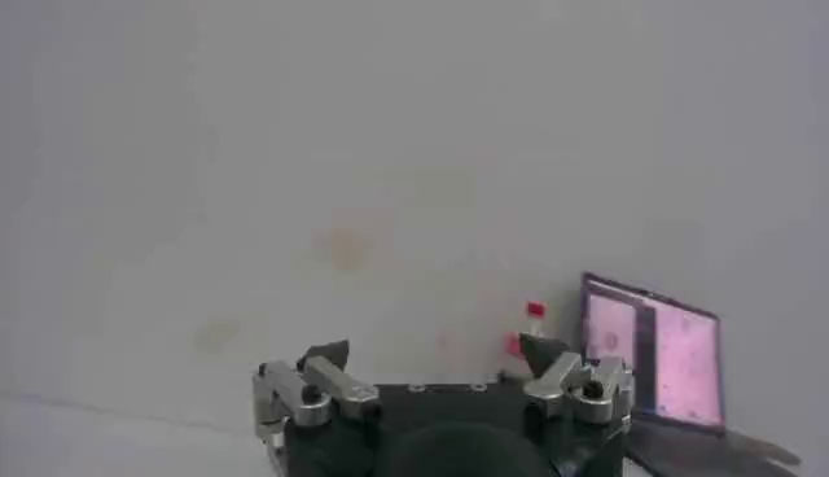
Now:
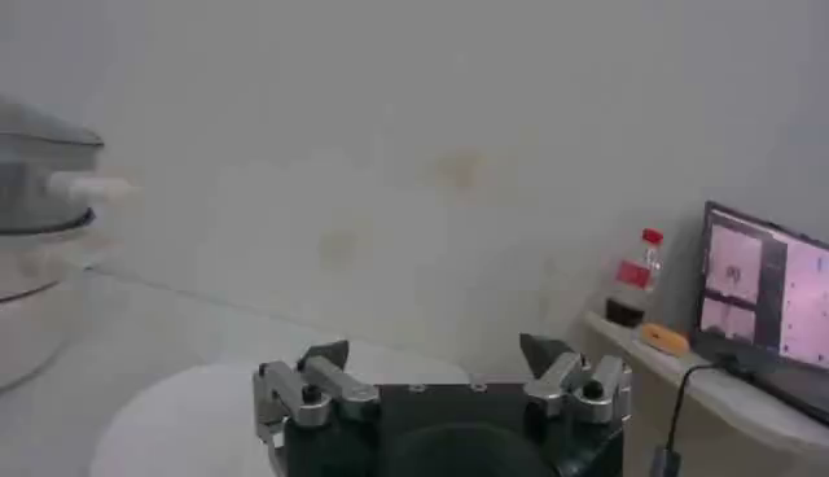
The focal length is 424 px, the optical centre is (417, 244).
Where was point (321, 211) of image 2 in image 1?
[195, 299]
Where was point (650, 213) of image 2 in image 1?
[530, 284]
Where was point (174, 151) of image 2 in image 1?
[19, 238]
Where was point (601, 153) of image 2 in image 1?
[483, 231]
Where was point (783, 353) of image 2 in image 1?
[661, 413]
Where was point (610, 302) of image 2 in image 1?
[503, 375]
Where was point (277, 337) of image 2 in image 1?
[135, 444]
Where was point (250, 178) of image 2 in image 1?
[113, 266]
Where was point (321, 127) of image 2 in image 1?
[195, 212]
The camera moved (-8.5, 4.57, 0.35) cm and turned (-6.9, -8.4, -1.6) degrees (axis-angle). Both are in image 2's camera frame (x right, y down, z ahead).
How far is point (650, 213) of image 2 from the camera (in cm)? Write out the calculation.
Match in image 1: (530, 284)
Lens distortion: small
Without the rotation = (530, 284) rotated by (6.9, 8.4, 1.6) degrees = (599, 238)
Disparity in x = 599 - 650 = -51 px
Pixels from centre = 599 - 417 = 182 px
Depth = (focal length × move right - pixels from centre × move ahead) / disparity = (424 × (-8.5) - 182 × 0.35) / (-51) = (-3604 - 63.7) / (-51) = -3667.7 / (-51) = 71.9 cm
